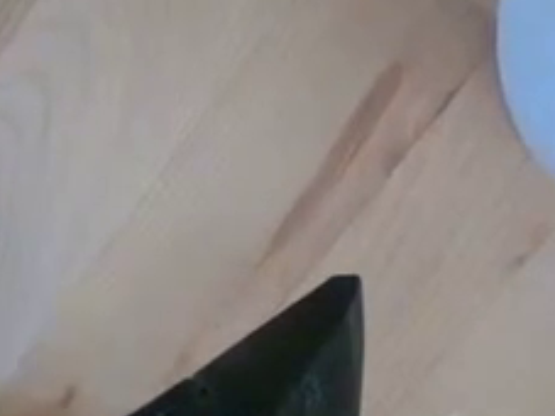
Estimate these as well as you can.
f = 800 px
What's the camera depth reading for the spot at pixel x=402, y=351 (cm)? No need to be exact. Reply in plain English.

The spot at pixel x=402, y=351 is at a depth of 23 cm.

Depth estimate for the spot at pixel x=553, y=91, please. [cm] No need to be exact. Reply in plain English.

The picture puts the spot at pixel x=553, y=91 at a depth of 13 cm.

How much distance separates the camera from the spot at pixel x=370, y=400 (cm)? No need to be exact. Reply in plain English.

In camera coordinates, the spot at pixel x=370, y=400 has a depth of 24 cm.

Taking 10 cm as the threshold, is the spot at pixel x=441, y=196 beyond it from the camera?

Yes.

Say how much deeper the spot at pixel x=35, y=385 sits than the spot at pixel x=201, y=111. [cm] No need to be exact. Reply in plain English.

The depth of the spot at pixel x=35, y=385 exceeds that of the spot at pixel x=201, y=111 by 3 cm.

Give me the depth of the spot at pixel x=470, y=275. [cm] No need to be exact. Reply in plain English.

The distance from the camera to the spot at pixel x=470, y=275 is 22 cm.

What's the distance between the spot at pixel x=35, y=385 and the spot at pixel x=553, y=91 (cm)? No need to be exact. Reply in plain English.

Measured in 3D, the distance from the spot at pixel x=35, y=385 to the spot at pixel x=553, y=91 is 17 cm.

